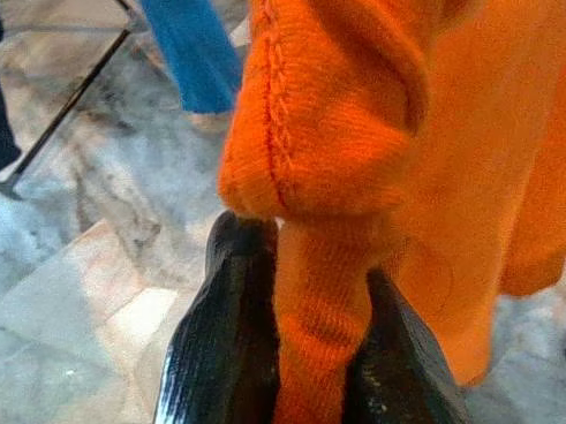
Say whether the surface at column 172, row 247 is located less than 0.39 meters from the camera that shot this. No
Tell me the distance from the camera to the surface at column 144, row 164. Roughly 0.997 meters.
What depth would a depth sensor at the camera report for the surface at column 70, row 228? Estimated at 0.966 meters.
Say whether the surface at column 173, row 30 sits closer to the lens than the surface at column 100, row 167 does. Yes
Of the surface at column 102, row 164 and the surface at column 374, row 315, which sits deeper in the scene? Farther: the surface at column 102, row 164
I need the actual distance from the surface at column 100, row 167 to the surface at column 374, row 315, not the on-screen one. roughly 1.053 meters
